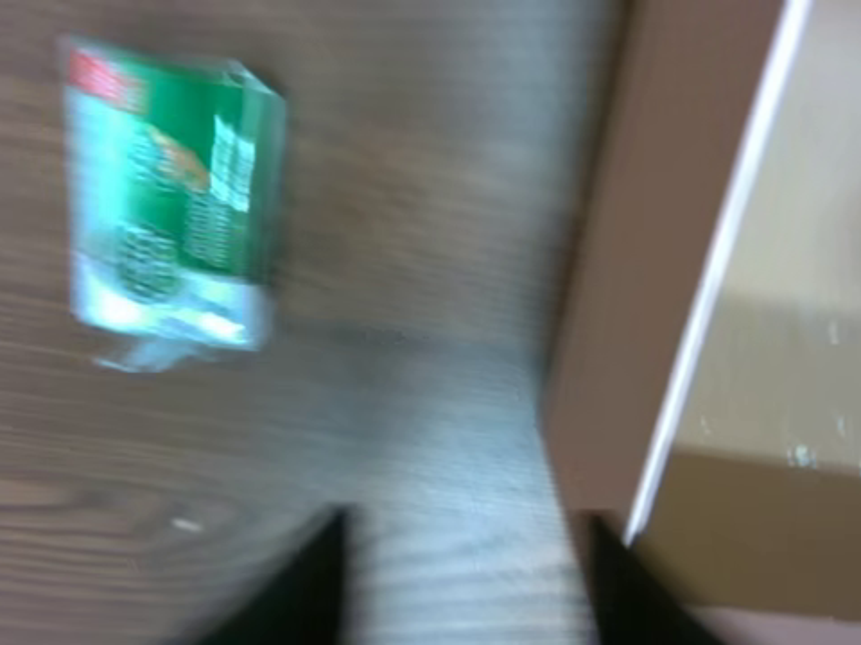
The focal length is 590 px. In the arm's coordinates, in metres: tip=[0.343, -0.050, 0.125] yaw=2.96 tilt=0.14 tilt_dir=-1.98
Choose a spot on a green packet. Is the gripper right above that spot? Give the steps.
Green packet: at (174, 122)
Going straight down, the gripper lands at: (462, 306)
Error right in the picture ≈ -0.084 m
Error up in the picture ≈ 0.065 m
Picture right, in the arm's axes = (cos(yaw), sin(yaw)) = (cos(2.96), sin(2.96)) = (-0.984, 0.181)
Picture up, in the arm's axes = (-sin(yaw), cos(yaw)) = (-0.181, -0.984)
Move = error right · picture right + error up · picture up = -0.084 · (-0.984, 0.181) + 0.065 · (-0.181, -0.984) = (0.071, -0.079) m
Goal = tip + move = (0.343, -0.050) + (0.071, -0.079) = (0.414, -0.129) m
Distance to move = √(0.071² + (-0.079)²) = 0.106 m
Lined up (within 0.02 m)? 0.106 ≥ 0.02, so no
